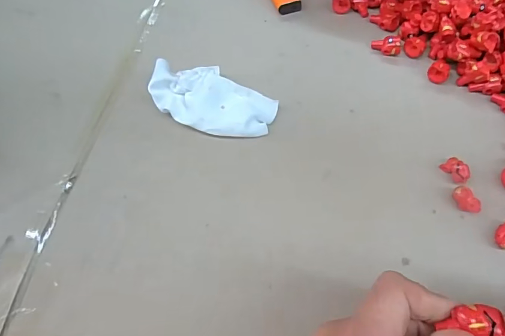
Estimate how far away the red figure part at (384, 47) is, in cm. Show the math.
Edge pixels: (370, 44), (401, 46)
Physical size ≈ 2.7 cm
Size in pixels = √((401 - 370)² + (46 - 44)²) = 31 px
Focal length ≈ 390 px
Depth = focal length × physical size / size in pixels = 390 × 2.7 / 31 = 34.0 cm
